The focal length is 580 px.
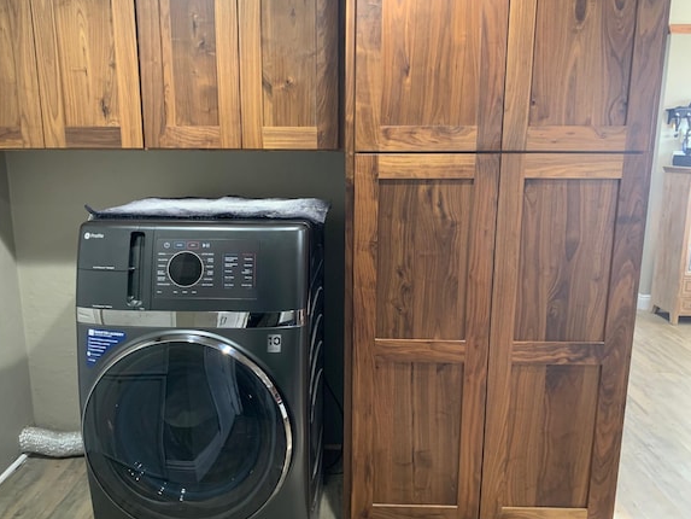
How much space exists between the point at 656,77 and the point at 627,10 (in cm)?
19

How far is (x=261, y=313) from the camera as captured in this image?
1520 mm

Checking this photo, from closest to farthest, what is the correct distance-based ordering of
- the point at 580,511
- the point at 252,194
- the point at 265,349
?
1. the point at 265,349
2. the point at 580,511
3. the point at 252,194

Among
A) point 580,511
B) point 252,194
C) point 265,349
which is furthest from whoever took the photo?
point 252,194

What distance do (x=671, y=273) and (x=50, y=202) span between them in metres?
4.10

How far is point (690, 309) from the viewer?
13.8 feet

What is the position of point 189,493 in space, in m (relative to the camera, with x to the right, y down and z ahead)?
(-0.44, 0.66, 1.61)

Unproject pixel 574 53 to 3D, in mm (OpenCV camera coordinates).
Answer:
(610, -547, 1558)

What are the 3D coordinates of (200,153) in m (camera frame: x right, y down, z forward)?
(-0.55, -0.40, 2.19)

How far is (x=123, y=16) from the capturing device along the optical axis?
1772 millimetres

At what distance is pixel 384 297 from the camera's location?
5.54 feet

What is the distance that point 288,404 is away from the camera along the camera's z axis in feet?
5.07

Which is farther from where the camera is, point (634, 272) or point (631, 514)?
point (631, 514)

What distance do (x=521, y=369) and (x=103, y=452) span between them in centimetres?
123

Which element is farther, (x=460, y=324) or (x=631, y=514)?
(x=631, y=514)

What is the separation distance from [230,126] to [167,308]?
64cm

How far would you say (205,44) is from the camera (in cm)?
178

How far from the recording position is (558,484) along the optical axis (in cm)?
180

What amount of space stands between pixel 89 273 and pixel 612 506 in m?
1.71

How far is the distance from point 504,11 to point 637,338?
3.06 metres

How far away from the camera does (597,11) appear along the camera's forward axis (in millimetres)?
1537

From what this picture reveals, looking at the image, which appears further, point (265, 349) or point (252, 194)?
point (252, 194)

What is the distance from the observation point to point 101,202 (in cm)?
225
